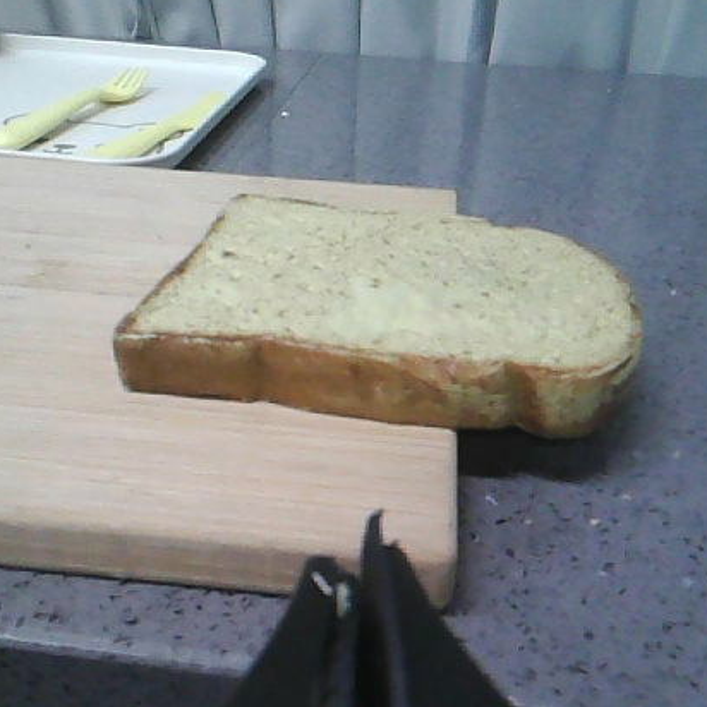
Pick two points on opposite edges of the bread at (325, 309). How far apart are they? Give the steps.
True size ≈ 14.0 cm
Edge pixels: (152, 292), (641, 340)
Apparent size = sqrt((641 - 152)^2 + (340 - 292)^2) = 491 px
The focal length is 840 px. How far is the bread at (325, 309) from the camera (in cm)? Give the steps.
Distance = focal length * true size / apparent size = 840 * 14.0 / 491 = 24.0 cm
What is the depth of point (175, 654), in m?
0.179
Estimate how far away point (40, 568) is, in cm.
19.9
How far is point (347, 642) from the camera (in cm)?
9.0
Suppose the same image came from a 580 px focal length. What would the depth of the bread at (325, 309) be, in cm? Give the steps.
Distance = focal length * true size / apparent size = 580 * 14.0 / 491 = 16.5 cm
